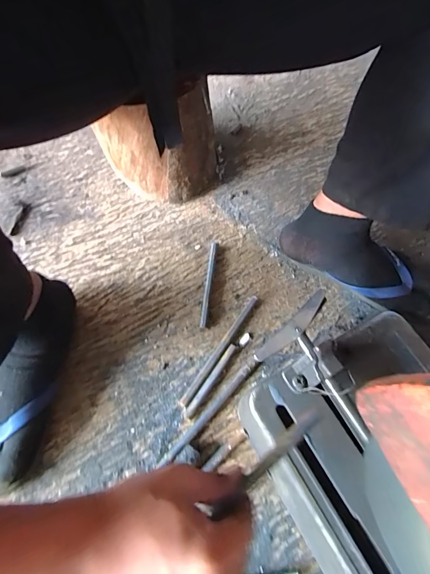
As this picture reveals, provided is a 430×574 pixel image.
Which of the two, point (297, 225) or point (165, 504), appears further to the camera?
point (297, 225)

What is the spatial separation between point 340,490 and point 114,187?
1.901 ft

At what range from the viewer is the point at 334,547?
1.176ft

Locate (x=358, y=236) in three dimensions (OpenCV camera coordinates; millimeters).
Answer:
(204, -72, 493)

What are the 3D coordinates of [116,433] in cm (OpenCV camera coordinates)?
(-12.7, 18.9, 44.8)

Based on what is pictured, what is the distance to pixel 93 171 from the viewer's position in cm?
64.9

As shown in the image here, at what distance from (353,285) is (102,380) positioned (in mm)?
391

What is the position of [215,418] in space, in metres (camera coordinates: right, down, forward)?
(0.001, 0.178, 0.468)

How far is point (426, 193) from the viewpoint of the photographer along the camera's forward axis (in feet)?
1.267

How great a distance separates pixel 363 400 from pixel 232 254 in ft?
1.307

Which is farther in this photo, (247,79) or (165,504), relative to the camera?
(247,79)

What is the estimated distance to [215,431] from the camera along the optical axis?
0.460 metres

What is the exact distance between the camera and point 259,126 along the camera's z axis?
2.368 ft

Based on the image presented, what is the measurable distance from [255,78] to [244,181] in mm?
309

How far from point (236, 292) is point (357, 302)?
7.79 inches

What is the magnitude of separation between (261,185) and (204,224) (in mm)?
143

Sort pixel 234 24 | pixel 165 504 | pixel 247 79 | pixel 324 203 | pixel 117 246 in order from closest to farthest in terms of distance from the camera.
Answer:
1. pixel 165 504
2. pixel 234 24
3. pixel 324 203
4. pixel 117 246
5. pixel 247 79

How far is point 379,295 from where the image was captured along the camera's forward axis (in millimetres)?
525

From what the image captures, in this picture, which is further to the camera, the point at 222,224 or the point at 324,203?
the point at 222,224

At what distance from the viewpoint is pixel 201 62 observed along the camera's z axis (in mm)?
376

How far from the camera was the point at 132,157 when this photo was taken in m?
0.537

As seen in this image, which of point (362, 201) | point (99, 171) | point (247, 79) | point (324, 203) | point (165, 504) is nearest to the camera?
point (165, 504)

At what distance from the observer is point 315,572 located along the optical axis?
1.312ft
